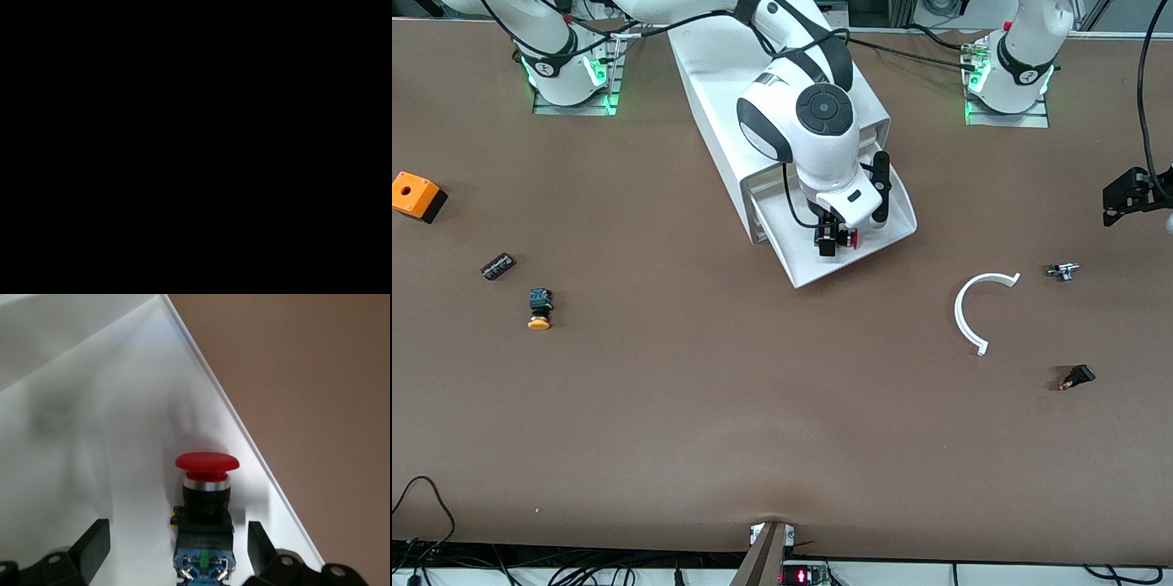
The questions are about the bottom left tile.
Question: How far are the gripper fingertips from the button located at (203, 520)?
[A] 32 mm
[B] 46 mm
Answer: A

